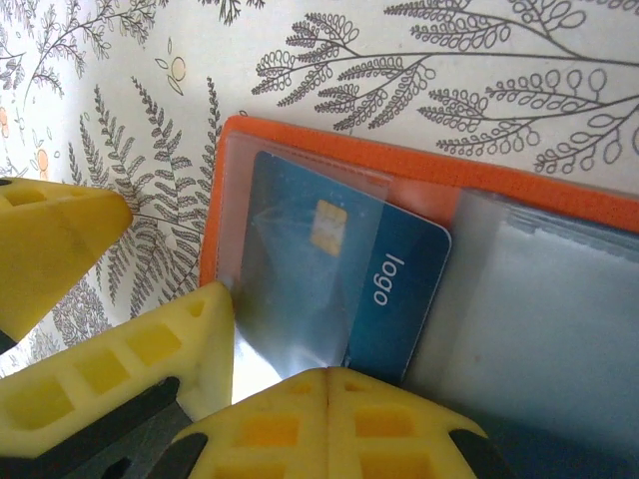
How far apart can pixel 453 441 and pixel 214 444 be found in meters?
0.04

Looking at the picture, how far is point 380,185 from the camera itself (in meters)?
0.08

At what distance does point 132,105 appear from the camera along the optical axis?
0.14m

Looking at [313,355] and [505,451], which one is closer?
[505,451]

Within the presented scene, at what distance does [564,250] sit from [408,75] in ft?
0.15

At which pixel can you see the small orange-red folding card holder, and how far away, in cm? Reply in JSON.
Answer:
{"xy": [300, 137], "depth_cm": 9.3}

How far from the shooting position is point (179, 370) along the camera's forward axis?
0.270 ft

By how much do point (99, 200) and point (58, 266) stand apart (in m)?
0.03

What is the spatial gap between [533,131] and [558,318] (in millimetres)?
32

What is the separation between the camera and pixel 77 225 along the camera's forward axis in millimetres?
135

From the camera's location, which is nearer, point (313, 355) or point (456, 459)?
point (456, 459)

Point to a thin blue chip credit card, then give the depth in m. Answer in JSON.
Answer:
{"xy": [394, 319], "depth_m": 0.081}

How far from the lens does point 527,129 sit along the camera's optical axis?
0.224 feet

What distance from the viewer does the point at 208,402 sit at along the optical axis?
8.9cm

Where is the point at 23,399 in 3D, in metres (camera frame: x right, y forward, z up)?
(-0.056, 0.072, -0.030)

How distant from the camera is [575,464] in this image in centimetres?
6.4

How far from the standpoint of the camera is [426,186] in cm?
7.4

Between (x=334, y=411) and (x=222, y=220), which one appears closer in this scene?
(x=334, y=411)

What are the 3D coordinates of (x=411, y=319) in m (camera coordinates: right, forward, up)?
(0.018, 0.079, -0.016)
